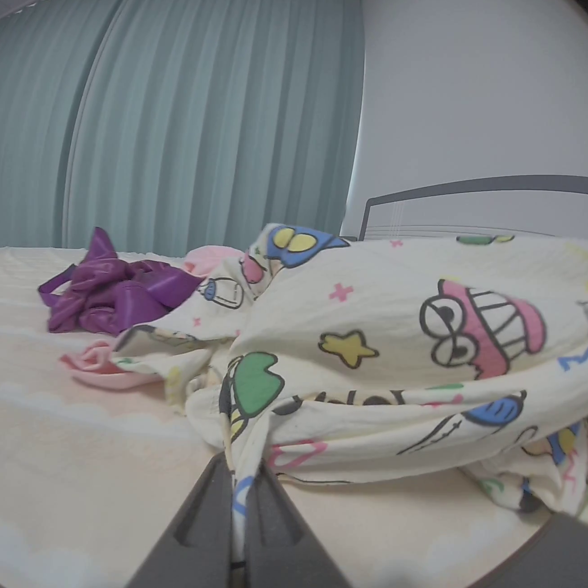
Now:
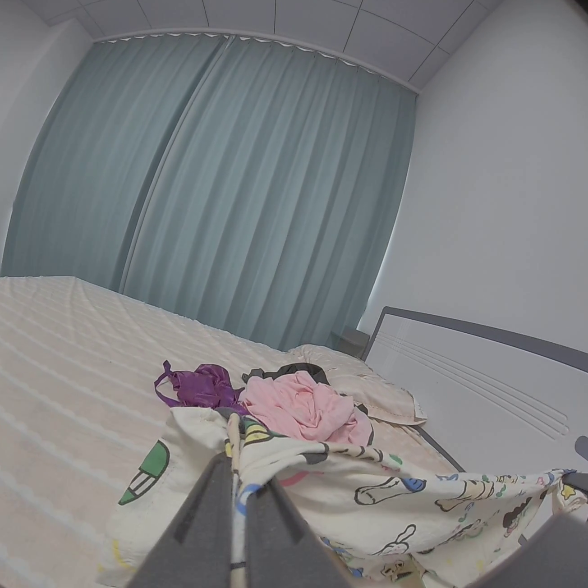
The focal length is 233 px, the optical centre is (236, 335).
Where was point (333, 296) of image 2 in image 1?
[306, 203]
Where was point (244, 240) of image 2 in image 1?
[190, 155]
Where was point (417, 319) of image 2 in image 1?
[412, 196]
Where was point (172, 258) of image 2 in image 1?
[112, 196]
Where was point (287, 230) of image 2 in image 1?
[238, 135]
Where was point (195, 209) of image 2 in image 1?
[128, 135]
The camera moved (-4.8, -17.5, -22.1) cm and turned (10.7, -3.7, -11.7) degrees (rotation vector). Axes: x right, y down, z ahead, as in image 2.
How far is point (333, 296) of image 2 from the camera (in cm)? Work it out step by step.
Match in image 1: (306, 203)
Lens distortion: too large to triangulate
Estimated depth ≈ 161.4 cm
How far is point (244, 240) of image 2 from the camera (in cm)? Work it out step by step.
Match in image 1: (190, 155)
Lens distortion: too large to triangulate
Estimated depth ≈ 150.6 cm
